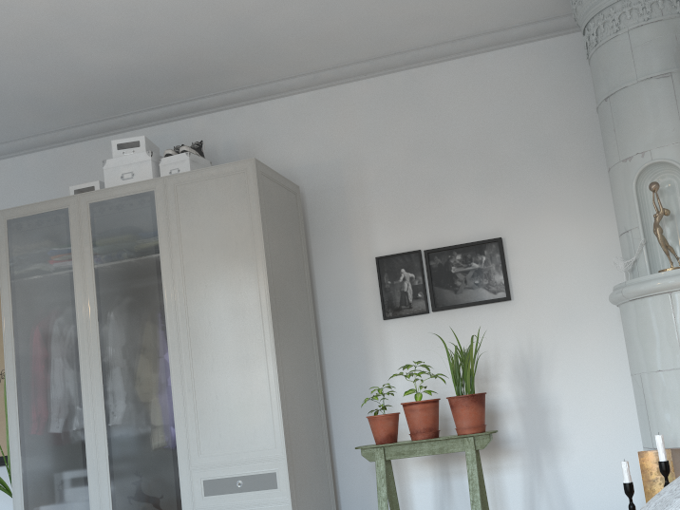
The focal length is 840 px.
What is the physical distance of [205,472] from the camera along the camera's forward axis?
387 cm

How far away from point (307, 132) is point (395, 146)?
1.72 feet

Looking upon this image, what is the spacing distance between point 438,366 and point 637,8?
1.97 m

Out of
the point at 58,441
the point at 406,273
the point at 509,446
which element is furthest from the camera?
the point at 58,441

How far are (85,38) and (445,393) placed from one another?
8.12ft

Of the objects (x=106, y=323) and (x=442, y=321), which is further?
(x=106, y=323)

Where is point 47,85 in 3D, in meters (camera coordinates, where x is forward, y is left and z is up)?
(4.53, 1.53, 0.89)

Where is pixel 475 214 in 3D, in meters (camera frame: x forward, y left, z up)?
(4.42, -0.71, 0.22)

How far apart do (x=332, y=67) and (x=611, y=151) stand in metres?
1.66

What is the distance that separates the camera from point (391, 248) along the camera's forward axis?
14.9ft

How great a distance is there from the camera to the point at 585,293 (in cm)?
419

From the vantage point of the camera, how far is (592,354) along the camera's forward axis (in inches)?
163

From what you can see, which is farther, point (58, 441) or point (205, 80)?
point (58, 441)

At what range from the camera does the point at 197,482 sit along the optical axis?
3.87 m

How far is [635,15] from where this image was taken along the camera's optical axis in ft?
11.9

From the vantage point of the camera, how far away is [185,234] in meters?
4.08

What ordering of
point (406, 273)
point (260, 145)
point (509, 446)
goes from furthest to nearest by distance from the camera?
point (260, 145) > point (406, 273) > point (509, 446)

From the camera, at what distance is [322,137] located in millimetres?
4747

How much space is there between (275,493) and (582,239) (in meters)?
1.96

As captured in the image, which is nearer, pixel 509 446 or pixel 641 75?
pixel 641 75

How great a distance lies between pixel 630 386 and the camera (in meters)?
4.06

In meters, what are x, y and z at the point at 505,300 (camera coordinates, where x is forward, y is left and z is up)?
(4.28, -0.85, -0.23)

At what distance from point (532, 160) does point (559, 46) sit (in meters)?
0.63
